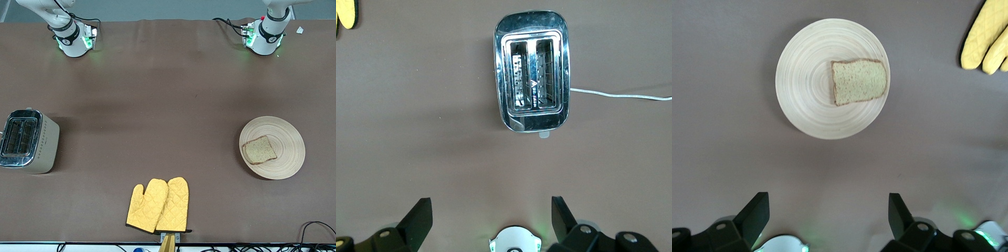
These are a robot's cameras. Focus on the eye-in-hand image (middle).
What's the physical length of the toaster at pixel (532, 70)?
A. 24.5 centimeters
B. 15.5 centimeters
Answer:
A.
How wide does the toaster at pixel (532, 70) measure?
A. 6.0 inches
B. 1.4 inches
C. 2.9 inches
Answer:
A.
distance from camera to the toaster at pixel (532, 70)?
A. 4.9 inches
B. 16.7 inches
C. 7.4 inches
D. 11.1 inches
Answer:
B.
